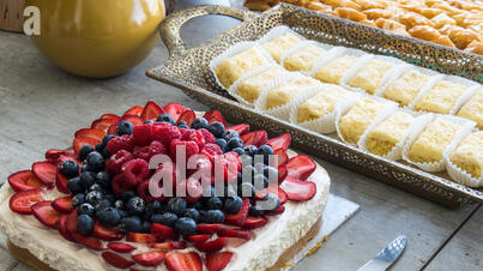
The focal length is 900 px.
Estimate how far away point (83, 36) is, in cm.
100.9
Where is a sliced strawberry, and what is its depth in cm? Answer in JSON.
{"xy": [185, 265], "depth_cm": 70.2}
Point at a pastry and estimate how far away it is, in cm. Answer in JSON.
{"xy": [148, 239], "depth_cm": 71.0}
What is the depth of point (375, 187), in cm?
91.3
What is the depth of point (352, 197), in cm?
89.4
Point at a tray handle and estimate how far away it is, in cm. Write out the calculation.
Pixel: (189, 14)
Edges: (161, 36), (258, 13)
Apparent span = sqrt((258 - 161)^2 + (36 - 13)^2) = 100 px
True span ≈ 11.7 cm
Depth = focal length * true span / apparent span = 900 * 11.7 / 100 = 105.3 cm
